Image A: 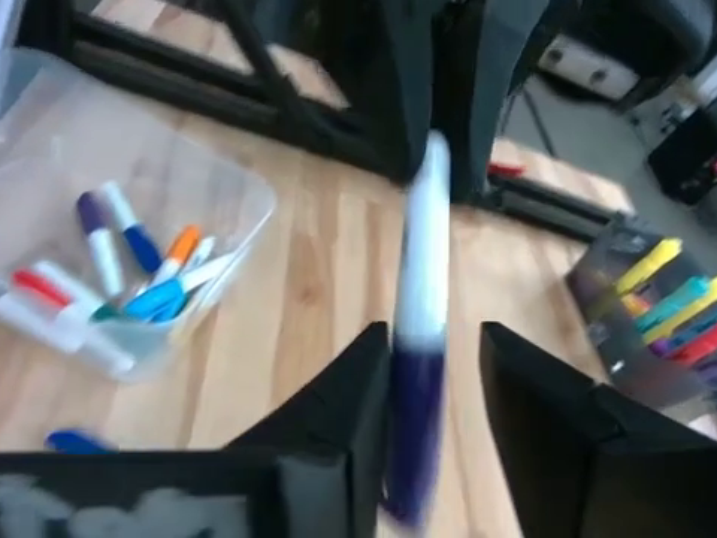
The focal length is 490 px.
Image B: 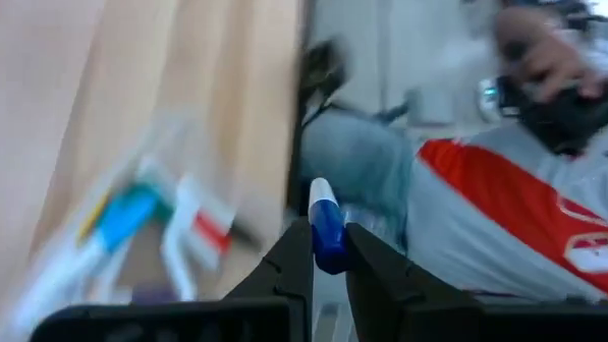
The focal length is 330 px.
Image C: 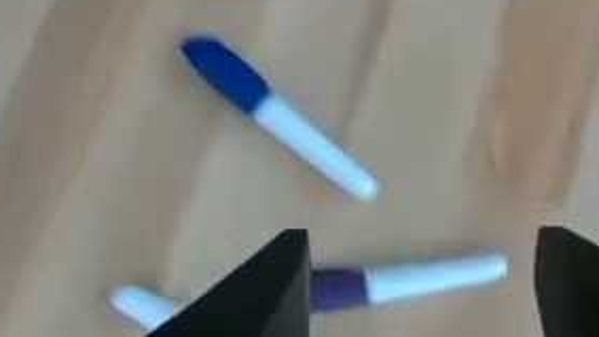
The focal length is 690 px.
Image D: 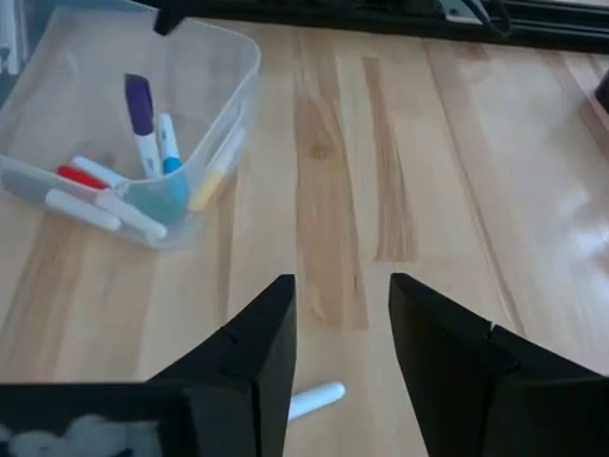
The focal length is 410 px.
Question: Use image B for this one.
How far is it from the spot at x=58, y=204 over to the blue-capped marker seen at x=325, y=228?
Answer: Roughly 17.1 centimetres

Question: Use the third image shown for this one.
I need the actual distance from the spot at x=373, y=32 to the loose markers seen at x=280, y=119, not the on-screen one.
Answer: Roughly 5.3 centimetres

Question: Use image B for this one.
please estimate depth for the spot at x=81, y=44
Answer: Roughly 20.8 centimetres

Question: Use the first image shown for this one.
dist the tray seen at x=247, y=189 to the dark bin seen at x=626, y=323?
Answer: Roughly 38.1 centimetres

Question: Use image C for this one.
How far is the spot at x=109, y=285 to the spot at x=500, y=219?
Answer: Roughly 14.2 centimetres

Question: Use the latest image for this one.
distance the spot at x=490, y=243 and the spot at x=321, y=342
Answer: Roughly 14.9 centimetres

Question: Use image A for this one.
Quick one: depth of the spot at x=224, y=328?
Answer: Roughly 34.9 centimetres

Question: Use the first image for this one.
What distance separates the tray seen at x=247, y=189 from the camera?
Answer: Roughly 44.0 centimetres

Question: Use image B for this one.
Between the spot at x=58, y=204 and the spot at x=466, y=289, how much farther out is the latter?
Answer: Roughly 47.9 centimetres

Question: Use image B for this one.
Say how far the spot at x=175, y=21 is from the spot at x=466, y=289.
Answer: Roughly 69.3 centimetres

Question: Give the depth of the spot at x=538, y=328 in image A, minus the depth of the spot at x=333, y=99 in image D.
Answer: 10.5 centimetres

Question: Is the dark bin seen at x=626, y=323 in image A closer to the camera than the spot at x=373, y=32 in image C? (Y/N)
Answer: N

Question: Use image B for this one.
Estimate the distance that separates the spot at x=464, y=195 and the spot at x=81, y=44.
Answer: Roughly 68.0 centimetres

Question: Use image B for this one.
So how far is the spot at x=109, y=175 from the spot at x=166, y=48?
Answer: Roughly 10.8 centimetres

